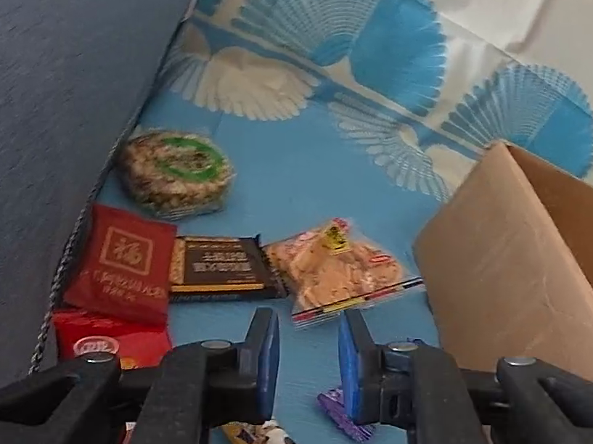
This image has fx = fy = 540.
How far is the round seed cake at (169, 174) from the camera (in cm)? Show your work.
True size: about 8.6 cm
Edges: (116, 168), (232, 182)
Size in the image = sqrt((232 - 116)^2 + (182 - 168)^2) = 117 px
Depth = focal length * true size / size in the image = 540 * 8.6 / 117 = 39.7 cm
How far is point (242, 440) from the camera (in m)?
0.233
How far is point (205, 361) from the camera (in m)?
0.094
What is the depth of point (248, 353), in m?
0.106
